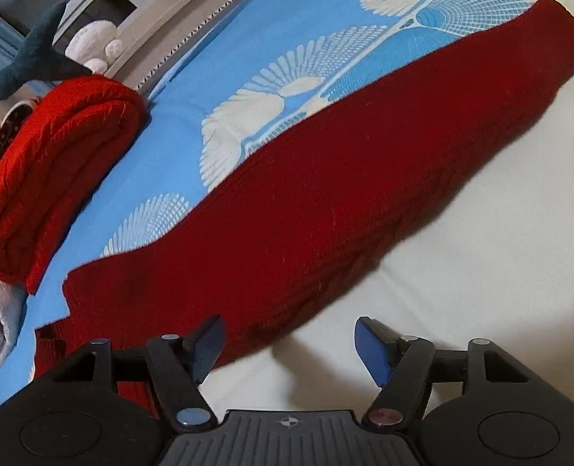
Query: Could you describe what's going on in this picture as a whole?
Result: A long piece of dark red fabric stretches diagonally across a pale surface, next to a blue cloth with white patterns. More soft items, including a bright red one, are bunched up toward the left. Black gripper fingers reach in along the bottom edge.
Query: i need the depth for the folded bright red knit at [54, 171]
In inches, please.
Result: The folded bright red knit at [54, 171] has a depth from the camera of 23.0 inches.
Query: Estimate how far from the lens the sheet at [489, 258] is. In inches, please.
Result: The sheet at [489, 258] sits 5.4 inches from the camera.
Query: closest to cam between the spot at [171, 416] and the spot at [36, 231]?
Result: Of the spot at [171, 416] and the spot at [36, 231], the camera is closer to the spot at [171, 416].
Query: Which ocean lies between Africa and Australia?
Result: The Indian Ocean lies between Africa and Australia.
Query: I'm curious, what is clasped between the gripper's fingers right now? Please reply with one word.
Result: Nothing
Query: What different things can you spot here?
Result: I can see a long dark red fabric, a bright red textile, a blue and white patterned cloth, a pale surface, a fluffy whitish item and black gripper fingers.
